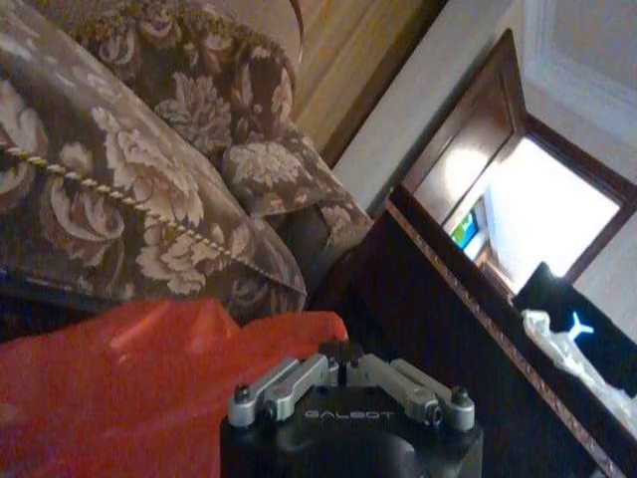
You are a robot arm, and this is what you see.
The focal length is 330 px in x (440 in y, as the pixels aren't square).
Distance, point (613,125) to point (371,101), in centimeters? 196.6 centimeters
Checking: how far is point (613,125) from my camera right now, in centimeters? 231.5 centimeters
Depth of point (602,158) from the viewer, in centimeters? 245.5 centimeters
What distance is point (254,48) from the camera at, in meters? 1.399 meters
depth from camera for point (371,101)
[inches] 133.5 inches
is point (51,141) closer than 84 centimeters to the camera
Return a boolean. True
